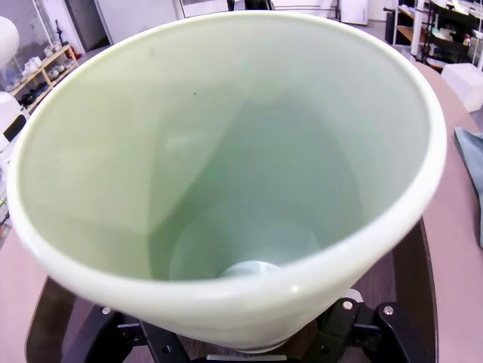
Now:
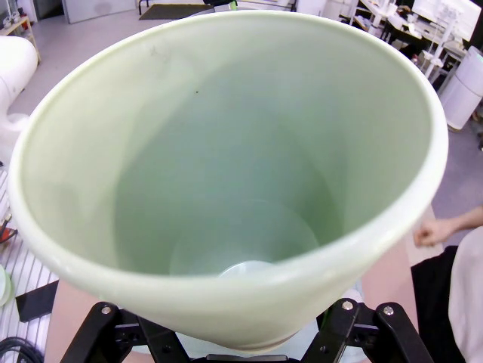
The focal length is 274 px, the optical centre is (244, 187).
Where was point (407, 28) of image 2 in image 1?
[452, 6]
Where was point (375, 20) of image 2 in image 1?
[419, 3]
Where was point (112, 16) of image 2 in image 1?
hidden
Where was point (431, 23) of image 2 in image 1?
[474, 2]
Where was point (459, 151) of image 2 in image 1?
out of view
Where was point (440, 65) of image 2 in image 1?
out of view
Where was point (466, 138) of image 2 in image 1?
out of view
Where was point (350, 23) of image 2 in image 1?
[396, 15]
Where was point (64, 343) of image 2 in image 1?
out of view
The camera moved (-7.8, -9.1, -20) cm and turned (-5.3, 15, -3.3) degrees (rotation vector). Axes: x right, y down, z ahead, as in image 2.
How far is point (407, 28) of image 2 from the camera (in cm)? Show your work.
Match in image 1: (452, 6)
Lens distortion: too large to triangulate
Estimated depth ~ 181.1 cm
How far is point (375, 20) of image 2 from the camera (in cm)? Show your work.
Match in image 1: (419, 3)
Lens distortion: too large to triangulate
Estimated depth ~ 194.5 cm
